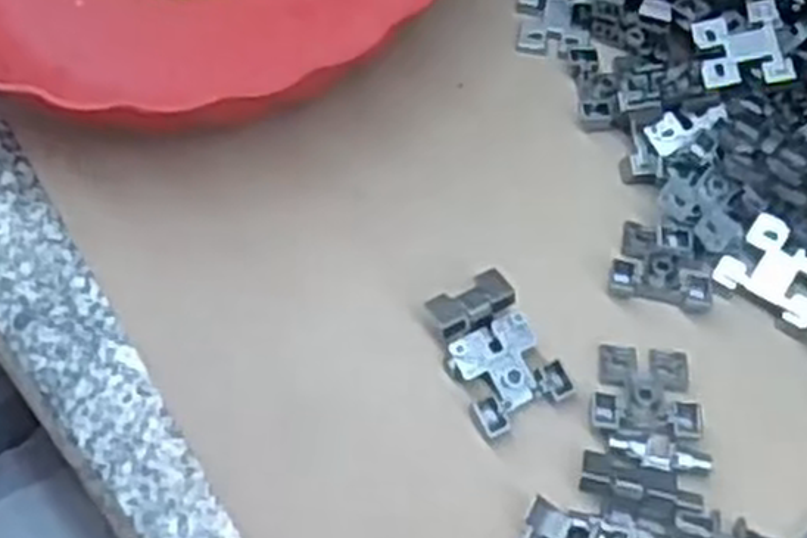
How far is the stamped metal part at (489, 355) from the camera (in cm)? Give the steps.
Endpoints: (427, 300), (508, 434)
Physical size: about 5.0 cm
Apparent size = sqrt((508 - 427)^2 + (434 - 300)^2) = 157 px
Focal length: about 1100 px
Distance from the camera = focal length * physical size / apparent size = 1100 * 5.0 / 157 = 35.0 cm
